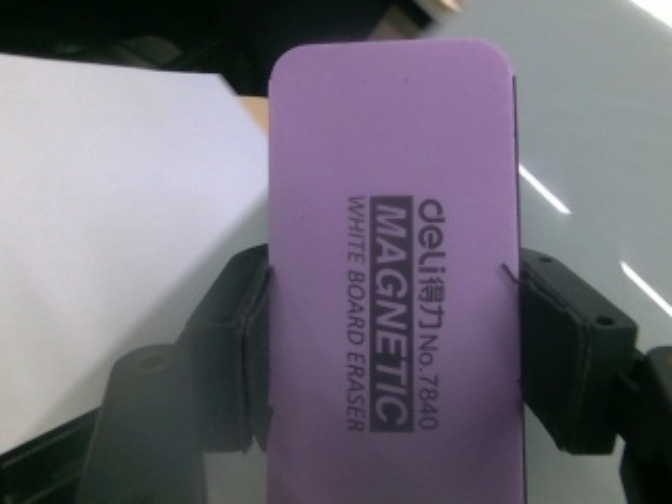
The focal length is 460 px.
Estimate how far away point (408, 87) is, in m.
0.085
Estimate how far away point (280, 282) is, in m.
0.087
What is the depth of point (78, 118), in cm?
34.4
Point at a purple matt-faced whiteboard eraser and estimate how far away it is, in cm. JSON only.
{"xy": [395, 395], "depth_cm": 8.6}
